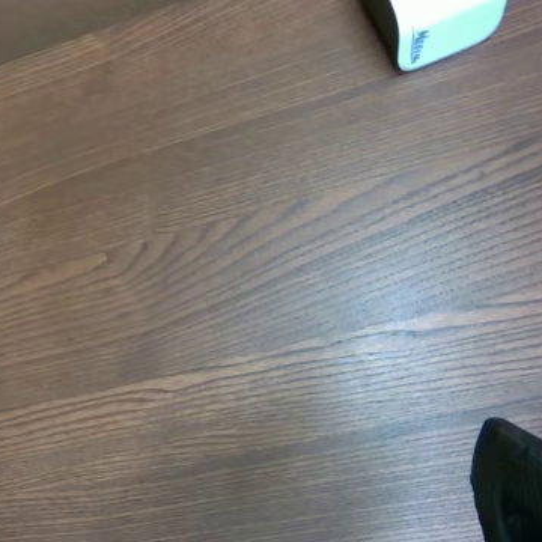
For the fingertips to be even with the white barcode scanner, the arm must advance 14 inches.
In the wrist camera image, the vertical offset of the white barcode scanner from the gripper's pointing line is 3 inches up.
The left/right displacement of the white barcode scanner relative to the tool tip is 7 inches right.
